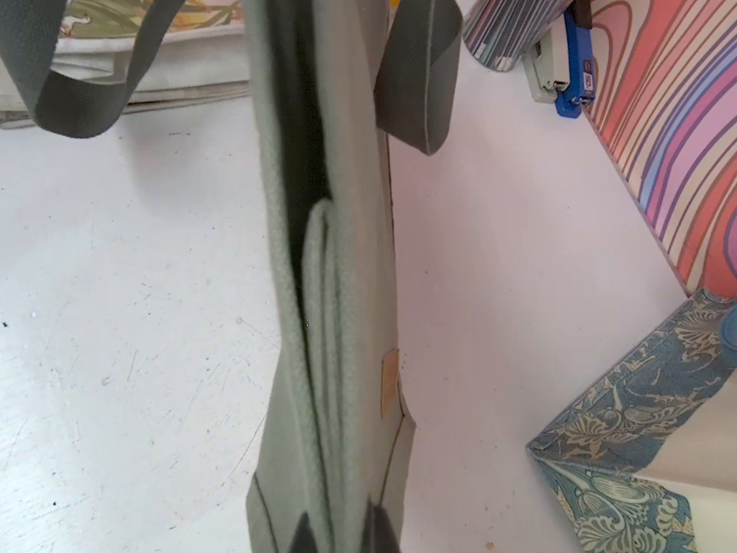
- Is the surface at (459,465) or is the bag near (331,300) the farther one from the camera?
- Of the two, the surface at (459,465) and the bag near (331,300), the farther is the surface at (459,465).
- Is the surface at (723,470) or is the surface at (551,285) the farther one from the camera?
- Of the two, the surface at (723,470) and the surface at (551,285), the farther is the surface at (551,285).
- Is the surface at (575,255) or is the surface at (75,21) the farther one from the camera?
- Of the two, the surface at (575,255) and the surface at (75,21), the farther is the surface at (575,255).
- Is the surface at (612,224) or is the surface at (119,383) the farther one from the camera?
- Of the two, the surface at (612,224) and the surface at (119,383), the farther is the surface at (612,224).
